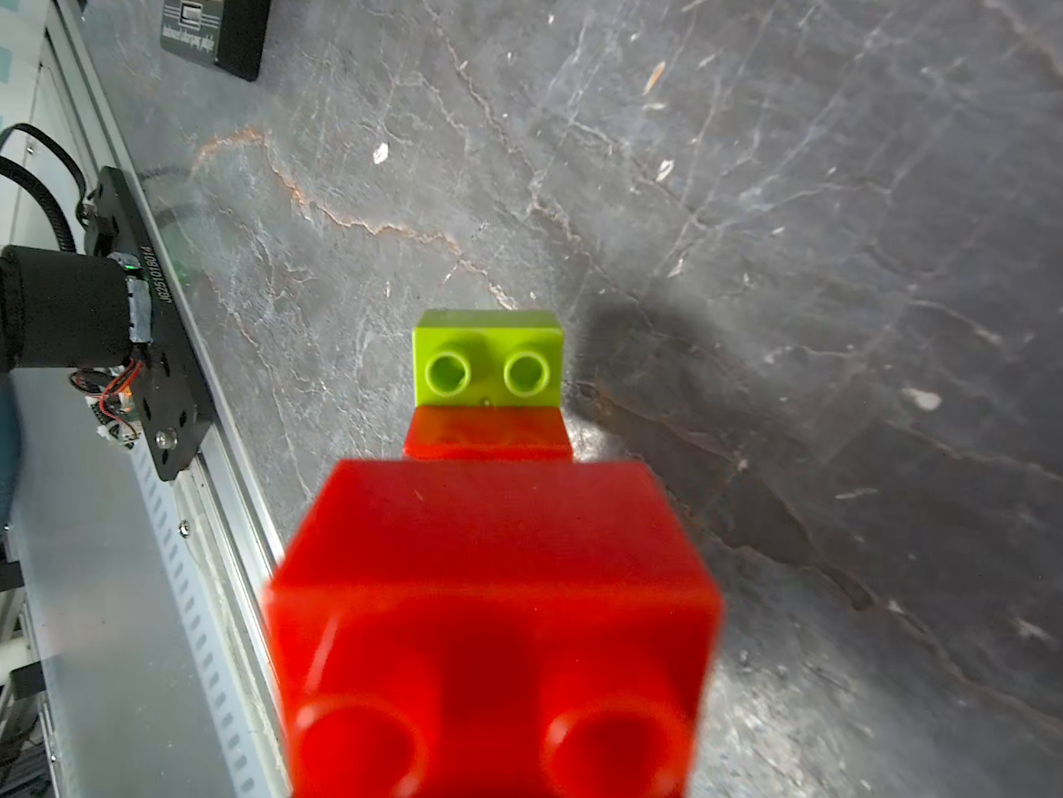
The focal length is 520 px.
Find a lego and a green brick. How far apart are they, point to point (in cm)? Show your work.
Lego: pixel (453, 433), depth ≈ 10.1 cm
Green brick: pixel (489, 356), depth ≈ 10.9 cm
Difference in the image plane ≈ 1.6 cm
Depth difference = 10.9 - 10.1 = 0.8 cm
Distance = √(difference in the image plane² + depth difference²) = √(1.6² + 0.8²) = 1.8 cm
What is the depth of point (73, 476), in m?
0.439
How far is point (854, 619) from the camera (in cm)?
10.7
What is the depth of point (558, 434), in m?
0.101
